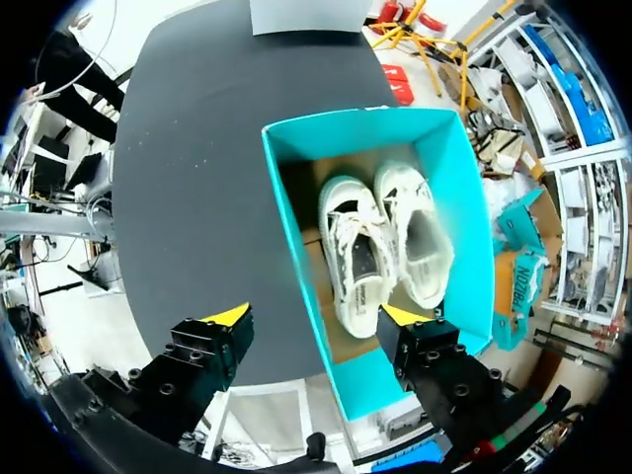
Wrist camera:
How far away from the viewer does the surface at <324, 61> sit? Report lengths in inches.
around 14.0 in
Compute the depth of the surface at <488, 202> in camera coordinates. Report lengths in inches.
around 40.3 in
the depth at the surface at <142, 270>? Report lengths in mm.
around 309 mm
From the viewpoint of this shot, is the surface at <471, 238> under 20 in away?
yep
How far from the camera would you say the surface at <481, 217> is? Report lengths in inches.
around 9.7 in
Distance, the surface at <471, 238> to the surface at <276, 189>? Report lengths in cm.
around 30.6 cm
